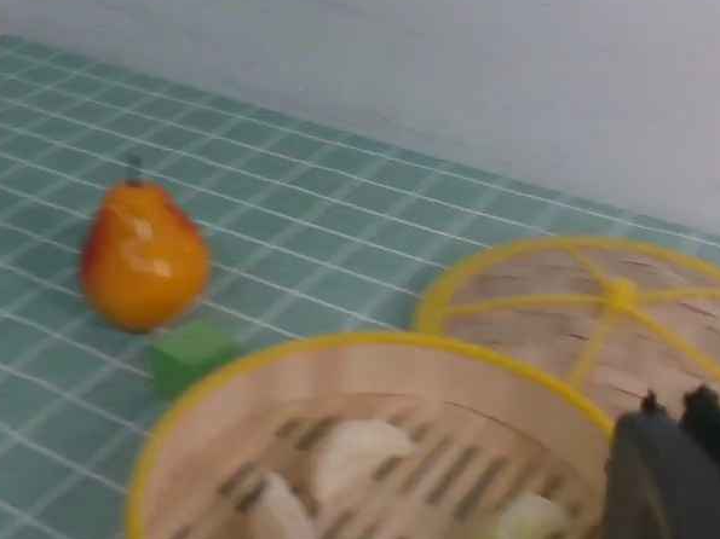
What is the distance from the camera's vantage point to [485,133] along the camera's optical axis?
82.1 cm

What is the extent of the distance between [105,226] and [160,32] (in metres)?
0.37

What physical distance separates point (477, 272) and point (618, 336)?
0.306 ft

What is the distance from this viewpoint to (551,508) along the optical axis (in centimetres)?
49.8

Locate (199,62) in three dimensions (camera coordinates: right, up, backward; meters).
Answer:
(-0.138, 0.178, -0.928)

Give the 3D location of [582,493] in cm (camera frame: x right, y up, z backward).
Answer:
(9.8, -10.0, -51.0)

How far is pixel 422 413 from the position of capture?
555 millimetres

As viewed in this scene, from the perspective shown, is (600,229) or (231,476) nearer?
(231,476)

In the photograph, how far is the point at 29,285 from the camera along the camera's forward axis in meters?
0.69

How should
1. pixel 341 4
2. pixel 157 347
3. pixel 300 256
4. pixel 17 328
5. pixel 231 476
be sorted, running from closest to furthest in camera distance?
1. pixel 231 476
2. pixel 157 347
3. pixel 17 328
4. pixel 300 256
5. pixel 341 4

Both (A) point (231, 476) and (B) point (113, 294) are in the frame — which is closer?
(A) point (231, 476)

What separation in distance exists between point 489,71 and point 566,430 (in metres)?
0.34

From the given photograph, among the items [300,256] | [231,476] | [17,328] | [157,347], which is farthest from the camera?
[300,256]

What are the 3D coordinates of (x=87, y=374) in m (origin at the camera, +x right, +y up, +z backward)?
(-0.155, -0.060, -0.618)

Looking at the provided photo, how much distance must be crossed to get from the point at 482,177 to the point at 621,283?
0.20m

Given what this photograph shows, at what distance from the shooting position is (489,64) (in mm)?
791

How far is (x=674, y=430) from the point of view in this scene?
107mm

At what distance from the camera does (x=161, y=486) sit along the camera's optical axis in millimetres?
481

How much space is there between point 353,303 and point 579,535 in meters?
0.23

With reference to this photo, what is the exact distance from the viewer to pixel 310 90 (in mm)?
882

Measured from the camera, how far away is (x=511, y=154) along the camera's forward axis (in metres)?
0.82

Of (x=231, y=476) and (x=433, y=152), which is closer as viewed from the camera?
(x=231, y=476)

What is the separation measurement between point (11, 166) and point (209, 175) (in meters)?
0.16
